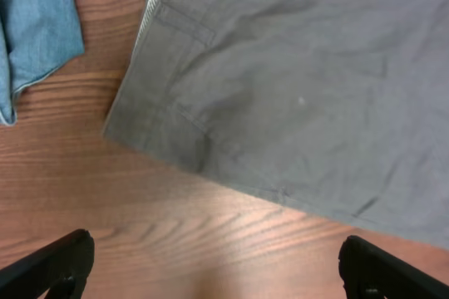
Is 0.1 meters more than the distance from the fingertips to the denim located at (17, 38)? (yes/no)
No.
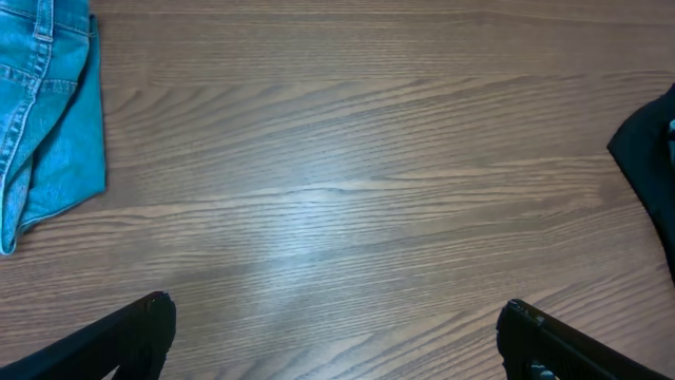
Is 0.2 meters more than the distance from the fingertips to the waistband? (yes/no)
No.
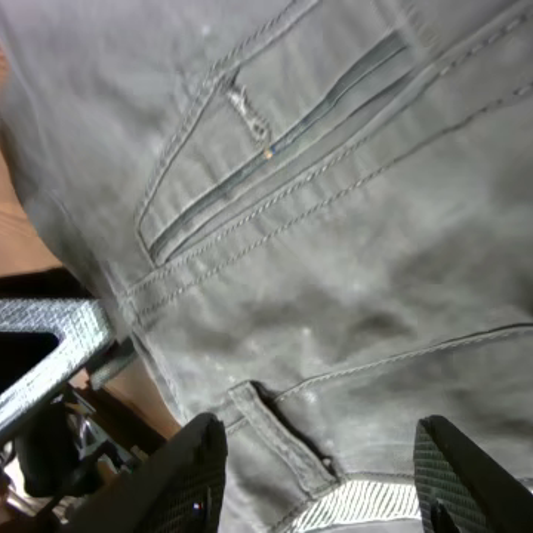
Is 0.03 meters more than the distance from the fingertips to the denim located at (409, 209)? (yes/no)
No.
